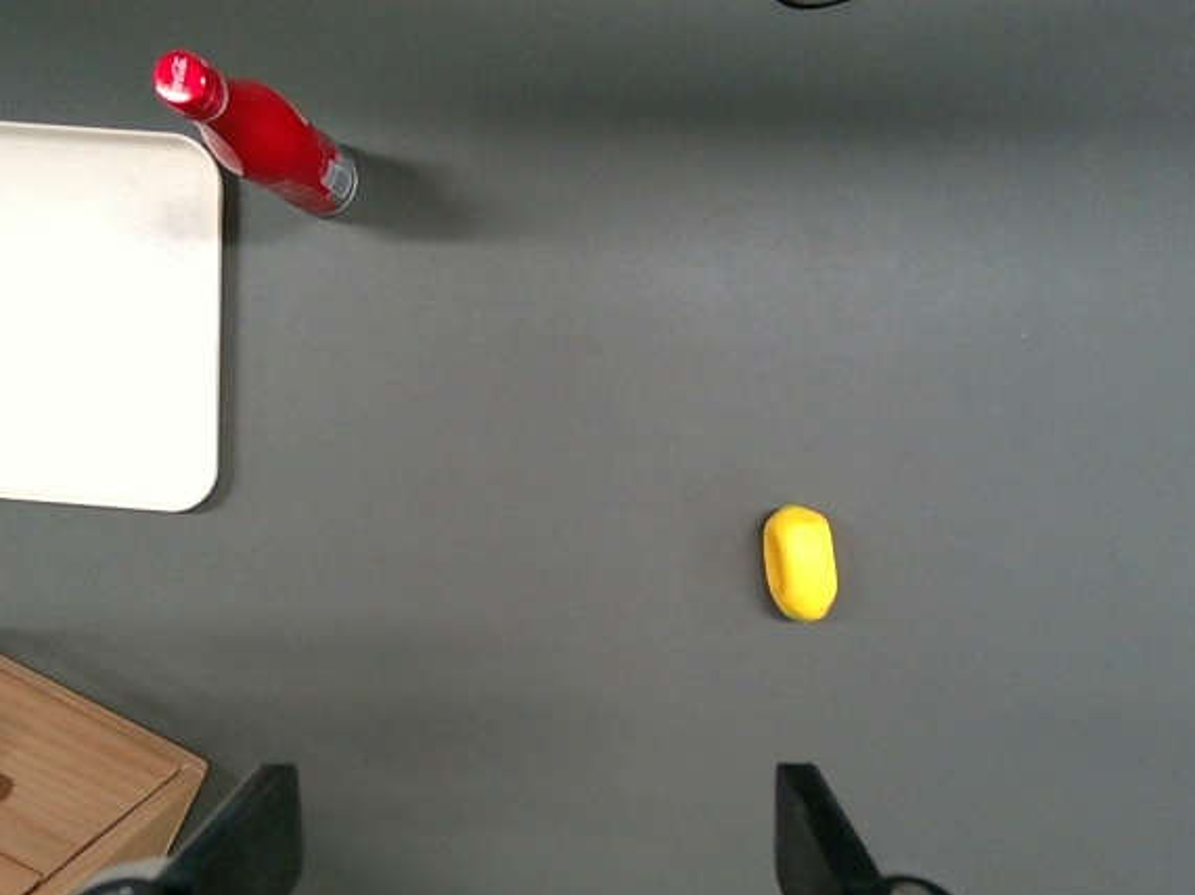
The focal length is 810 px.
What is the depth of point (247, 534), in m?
0.597
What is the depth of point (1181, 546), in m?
0.588
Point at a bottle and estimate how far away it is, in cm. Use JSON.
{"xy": [250, 126], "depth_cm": 43.2}
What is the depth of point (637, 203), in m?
0.564
